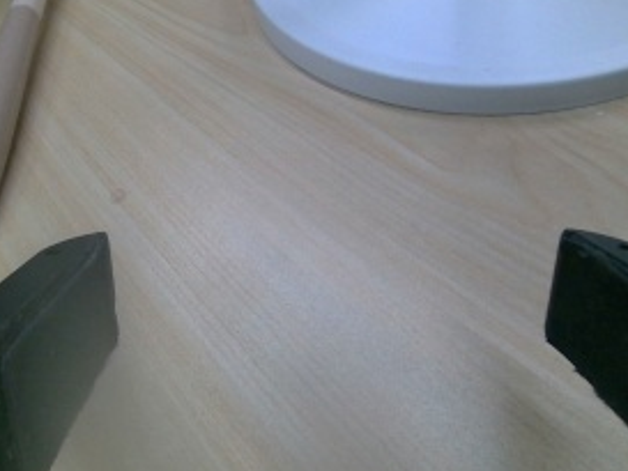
Where along the depth axis is the point at 311,152, counting from the camera? (in cm) about 17.1 centimetres
Depth reading at the point at 456,327? (in cm) about 13.2 centimetres
What is the distance between the camera and the point at 599,171? (in cm) about 15.1 centimetres
